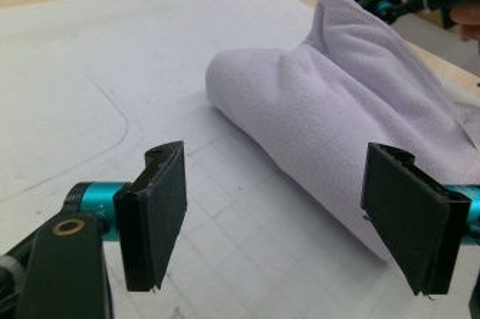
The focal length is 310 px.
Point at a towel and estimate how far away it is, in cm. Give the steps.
Pixel: (338, 95)
Opposite edges: (293, 177), (409, 49)
Apparent size = √((409 − 293)² + (177 − 49)²) = 173 px
True size ≈ 11.3 cm
Distance = focal length × true size / apparent size = 310 × 11.3 / 173 = 20.2 cm
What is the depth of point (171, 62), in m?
0.29
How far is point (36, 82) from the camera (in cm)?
24.2
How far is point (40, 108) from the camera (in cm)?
22.4
